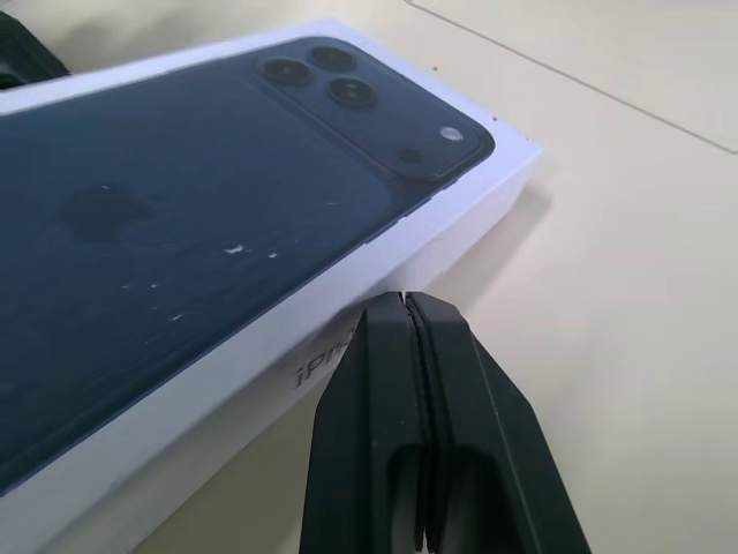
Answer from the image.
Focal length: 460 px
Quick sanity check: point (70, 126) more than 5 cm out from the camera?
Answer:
yes
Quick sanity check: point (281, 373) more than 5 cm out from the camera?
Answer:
yes
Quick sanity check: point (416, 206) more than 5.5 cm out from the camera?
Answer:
yes
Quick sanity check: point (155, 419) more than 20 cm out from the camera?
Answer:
no
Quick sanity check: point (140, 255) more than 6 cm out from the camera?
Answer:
yes
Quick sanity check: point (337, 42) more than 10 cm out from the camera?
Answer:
yes
